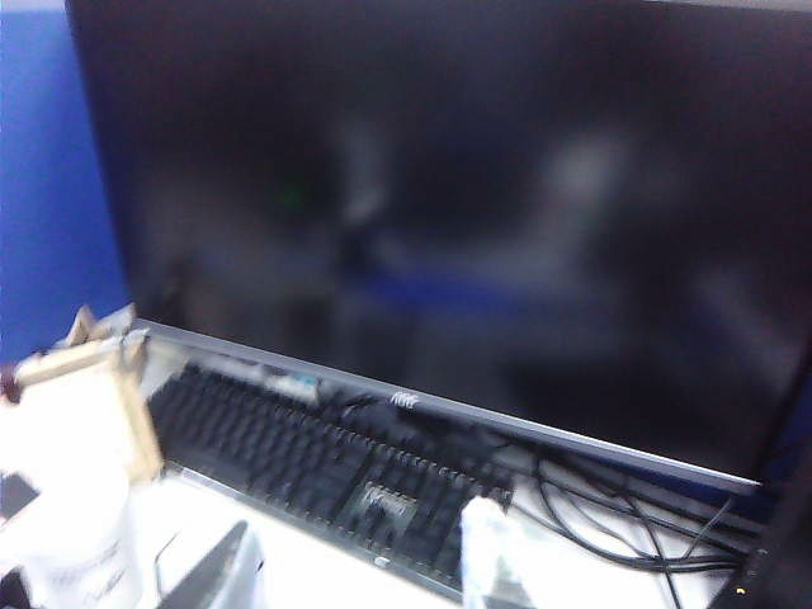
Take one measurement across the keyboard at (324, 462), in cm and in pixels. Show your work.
Real size ≈ 12.7 cm
Opposite edges: (298, 525), (344, 417)
Size in pixels = sqrt((344 - 298)^2 + (525 - 417)^2) = 117 px
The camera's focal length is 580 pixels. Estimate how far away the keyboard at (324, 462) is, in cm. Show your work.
Distance from the camera = focal length * real size / size in pixels = 580 * 12.7 / 117 = 63.0 cm
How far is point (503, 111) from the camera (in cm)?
41.0
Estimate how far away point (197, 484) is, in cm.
62.5
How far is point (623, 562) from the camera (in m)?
0.569
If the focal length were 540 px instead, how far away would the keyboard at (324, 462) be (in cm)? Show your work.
Distance from the camera = focal length * real size / size in pixels = 540 * 12.7 / 117 = 58.6 cm
